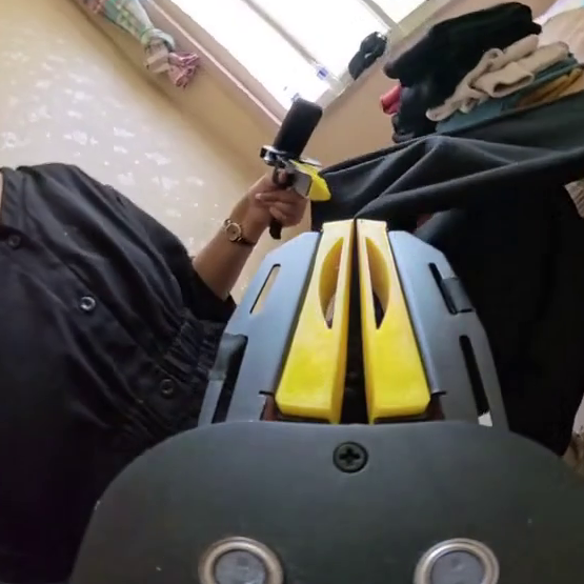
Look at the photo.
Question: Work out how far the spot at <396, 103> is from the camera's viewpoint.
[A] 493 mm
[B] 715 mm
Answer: B

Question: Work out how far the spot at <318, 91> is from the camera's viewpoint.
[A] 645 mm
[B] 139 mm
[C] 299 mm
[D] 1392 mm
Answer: D

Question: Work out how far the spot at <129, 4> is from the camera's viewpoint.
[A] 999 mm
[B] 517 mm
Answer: A

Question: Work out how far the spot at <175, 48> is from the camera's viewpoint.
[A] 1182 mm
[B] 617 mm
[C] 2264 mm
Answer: A

